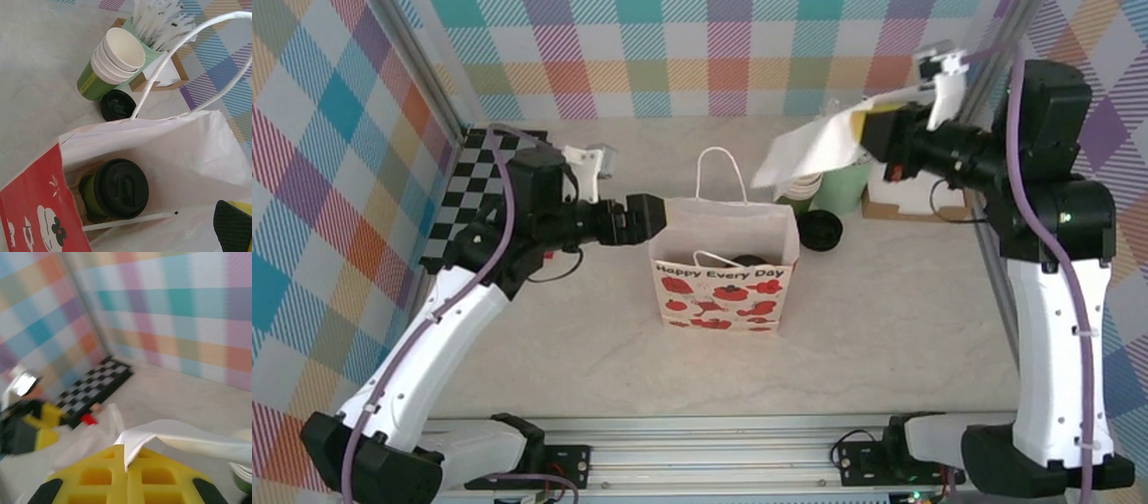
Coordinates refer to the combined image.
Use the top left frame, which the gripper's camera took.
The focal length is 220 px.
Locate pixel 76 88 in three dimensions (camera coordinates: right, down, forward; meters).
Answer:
(-0.113, -0.087, 0.500)

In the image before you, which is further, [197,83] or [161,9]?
[197,83]

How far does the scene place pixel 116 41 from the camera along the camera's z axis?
0.399 m

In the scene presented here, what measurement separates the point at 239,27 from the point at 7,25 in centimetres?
64.1

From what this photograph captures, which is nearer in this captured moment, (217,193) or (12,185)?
(12,185)

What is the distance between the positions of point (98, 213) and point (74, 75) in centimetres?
32.3

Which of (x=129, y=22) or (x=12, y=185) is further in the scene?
(x=129, y=22)

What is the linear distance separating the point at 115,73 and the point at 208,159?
222 millimetres

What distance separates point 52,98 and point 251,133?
24.26 inches

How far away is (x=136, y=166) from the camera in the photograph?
0.329m

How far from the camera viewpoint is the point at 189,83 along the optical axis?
82.8cm

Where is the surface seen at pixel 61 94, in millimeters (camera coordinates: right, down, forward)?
(-139, -69, 467)

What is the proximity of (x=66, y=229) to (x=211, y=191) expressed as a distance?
0.678 feet

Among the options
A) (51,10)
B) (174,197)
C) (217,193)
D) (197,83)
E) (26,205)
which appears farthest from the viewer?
(197,83)

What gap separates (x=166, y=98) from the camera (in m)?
0.704

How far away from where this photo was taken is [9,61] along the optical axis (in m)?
0.422

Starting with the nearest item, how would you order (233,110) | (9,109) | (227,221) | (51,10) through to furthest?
1. (227,221)
2. (9,109)
3. (51,10)
4. (233,110)

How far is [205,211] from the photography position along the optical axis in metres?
0.284

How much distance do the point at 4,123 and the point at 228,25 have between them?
69.7 cm

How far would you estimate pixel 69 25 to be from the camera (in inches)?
22.65

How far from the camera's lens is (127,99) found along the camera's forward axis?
53.8 cm

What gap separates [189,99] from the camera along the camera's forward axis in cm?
84.1

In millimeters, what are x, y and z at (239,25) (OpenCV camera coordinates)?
(336, -299, 691)
